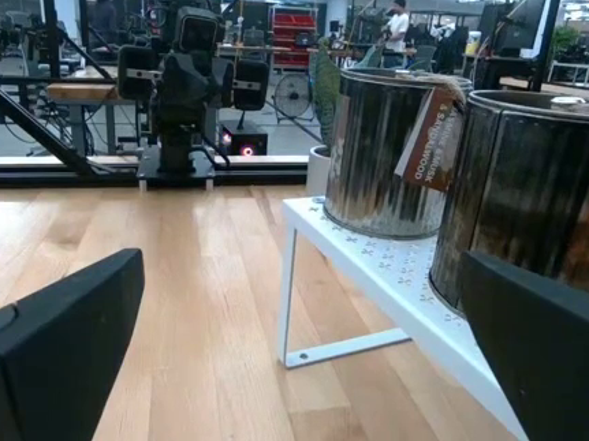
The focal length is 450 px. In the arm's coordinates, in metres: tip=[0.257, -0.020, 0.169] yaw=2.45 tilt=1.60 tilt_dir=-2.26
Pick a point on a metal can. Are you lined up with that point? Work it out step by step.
Metal can: pixel (565, 174)
Where the gripper would land, going straight down: below the image
Error right in the image ≈ 0.093 m
Error up in the image ≈ 0.050 m
Image right, in the arm's axes = (cos(yaw), sin(yaw)) = (cos(2.45), sin(2.45)) = (-0.770, 0.638)
Image up, in the arm's axes = (-sin(yaw), cos(yaw)) = (-0.638, -0.770)
Move = error right × image right + error up × image up = 0.093 × (-0.770, 0.638) + 0.050 × (-0.638, -0.770) = (-0.104, 0.021) m
Target = tip + move = (0.257, -0.020) + (-0.104, 0.021) = (0.153, 0.001) m
Length of the move = √((-0.104)² + 0.021²) = 0.106 m
Lined up (within 0.02 m)? 0.106 ≥ 0.02, so no
